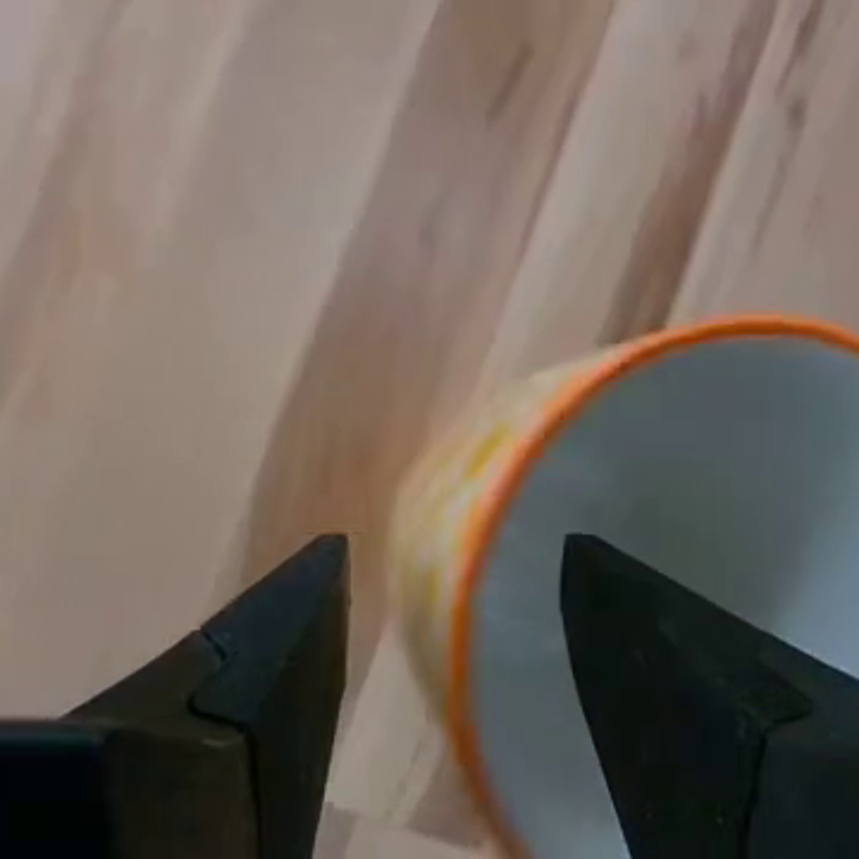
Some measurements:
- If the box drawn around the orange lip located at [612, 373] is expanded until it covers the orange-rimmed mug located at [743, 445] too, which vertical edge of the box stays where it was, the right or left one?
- left
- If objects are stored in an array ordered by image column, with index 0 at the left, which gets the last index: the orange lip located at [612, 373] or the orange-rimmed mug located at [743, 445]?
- the orange-rimmed mug
